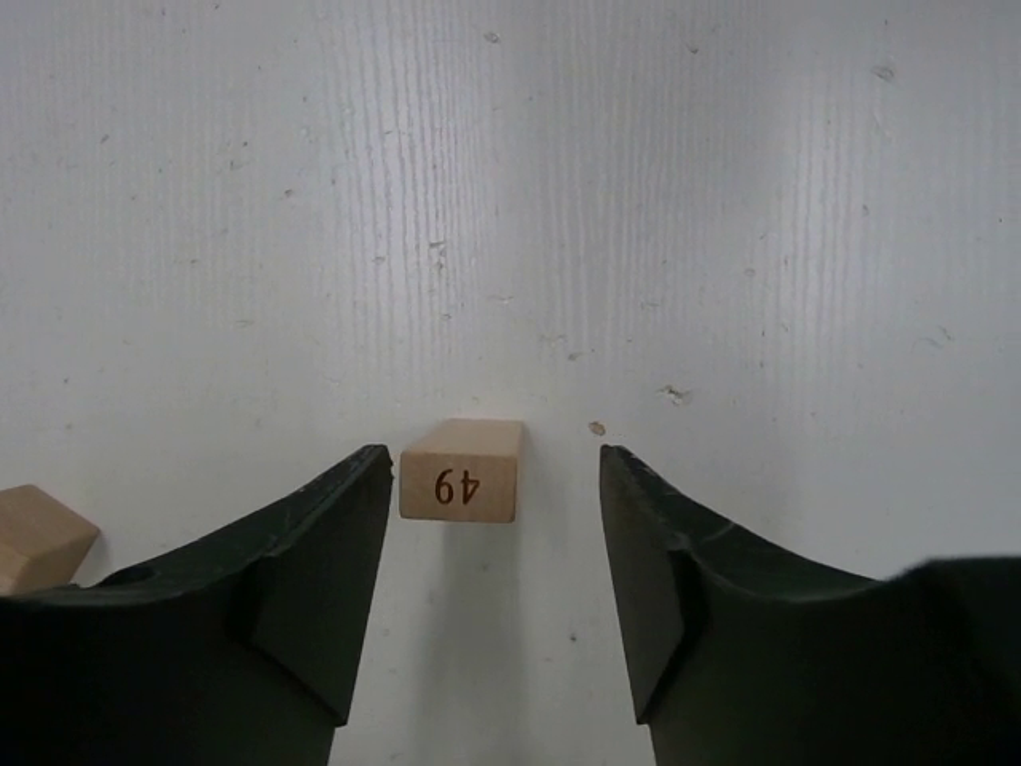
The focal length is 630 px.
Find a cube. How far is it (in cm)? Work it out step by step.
Location: (458, 474)
Opposite edges: (400, 467), (517, 472)
Span in pixels = sqrt((517 - 400)**2 + (472 - 467)**2) = 117 px
Physical span ~ 2.4 cm
Distance = focal length * physical span / span in pixels = 630 * 2.4 / 117 = 12.9 cm
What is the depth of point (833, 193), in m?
0.197
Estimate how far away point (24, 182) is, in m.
0.204
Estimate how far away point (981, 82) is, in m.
0.194
